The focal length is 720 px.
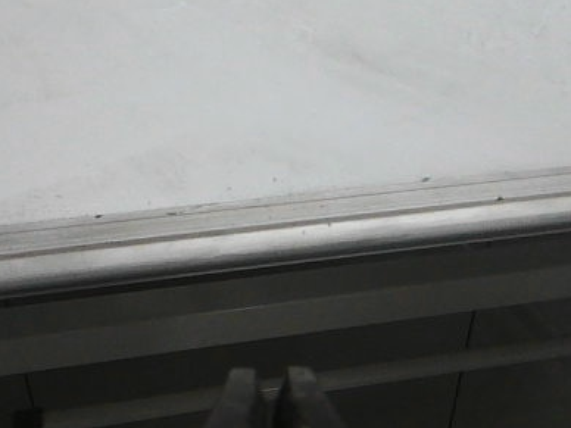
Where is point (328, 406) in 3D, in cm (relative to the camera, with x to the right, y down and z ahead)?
(0.6, 2.6, 9.9)

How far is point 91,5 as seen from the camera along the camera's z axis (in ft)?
0.731

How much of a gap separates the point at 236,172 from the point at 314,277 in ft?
0.134

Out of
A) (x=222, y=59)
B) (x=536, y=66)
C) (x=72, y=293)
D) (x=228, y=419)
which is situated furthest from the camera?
(x=536, y=66)

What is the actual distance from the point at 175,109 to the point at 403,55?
0.258 feet

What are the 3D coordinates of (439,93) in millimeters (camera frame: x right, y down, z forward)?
(51, -40, 245)

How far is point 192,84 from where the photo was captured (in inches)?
8.95

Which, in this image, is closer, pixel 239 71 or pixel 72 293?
pixel 72 293

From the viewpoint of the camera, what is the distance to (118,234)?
0.712 feet

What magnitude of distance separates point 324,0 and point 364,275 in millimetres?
91

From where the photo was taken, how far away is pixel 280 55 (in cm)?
23.5

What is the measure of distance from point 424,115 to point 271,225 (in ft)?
0.212

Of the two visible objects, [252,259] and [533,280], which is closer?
[252,259]

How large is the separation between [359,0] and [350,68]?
0.023 meters

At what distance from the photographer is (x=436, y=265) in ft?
0.766

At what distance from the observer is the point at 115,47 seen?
22.3 cm

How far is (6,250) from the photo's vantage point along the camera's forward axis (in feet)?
0.684

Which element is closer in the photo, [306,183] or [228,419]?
[228,419]

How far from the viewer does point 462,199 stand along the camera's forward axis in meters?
0.240

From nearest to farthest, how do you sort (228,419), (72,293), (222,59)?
(228,419)
(72,293)
(222,59)

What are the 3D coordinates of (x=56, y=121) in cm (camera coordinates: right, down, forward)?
(-6.9, -2.8, 21.7)

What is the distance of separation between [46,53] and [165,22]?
1.48 inches

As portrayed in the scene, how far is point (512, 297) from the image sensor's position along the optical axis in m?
0.245
